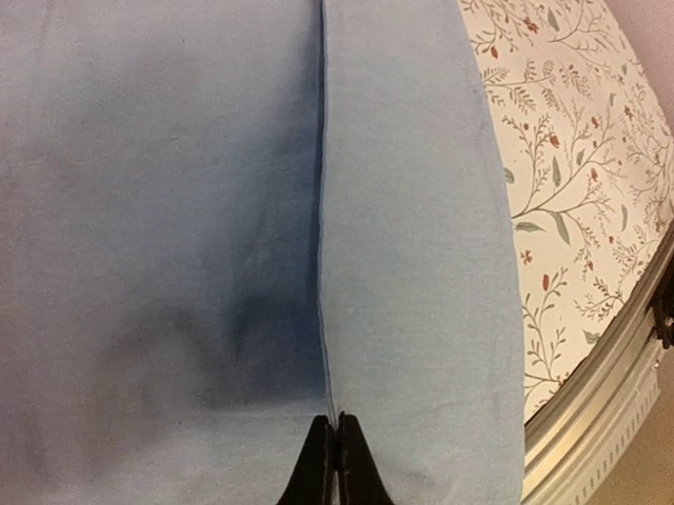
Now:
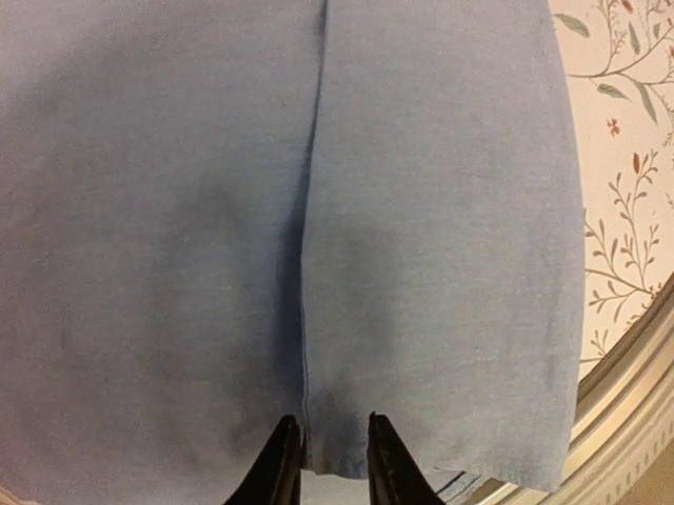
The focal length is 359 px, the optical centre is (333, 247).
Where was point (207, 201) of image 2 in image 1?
[215, 334]
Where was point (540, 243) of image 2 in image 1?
[456, 357]
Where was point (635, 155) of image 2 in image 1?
[545, 276]
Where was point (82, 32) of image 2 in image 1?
[109, 177]
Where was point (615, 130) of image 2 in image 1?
[528, 260]
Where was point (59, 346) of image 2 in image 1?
[90, 429]
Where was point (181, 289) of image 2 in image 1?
[195, 394]
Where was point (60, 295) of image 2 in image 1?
[93, 391]
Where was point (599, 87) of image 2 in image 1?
[517, 226]
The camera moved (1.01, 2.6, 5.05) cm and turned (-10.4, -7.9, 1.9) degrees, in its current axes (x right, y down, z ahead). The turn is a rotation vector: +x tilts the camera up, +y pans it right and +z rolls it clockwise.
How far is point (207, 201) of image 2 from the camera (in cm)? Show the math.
In image 1: (215, 334)
Lens distortion: too large to triangulate
Estimated depth ≈ 10.7 cm
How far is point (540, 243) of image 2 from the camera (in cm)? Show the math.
In image 1: (456, 357)
Lens distortion: too large to triangulate
Estimated depth ≈ 12.8 cm
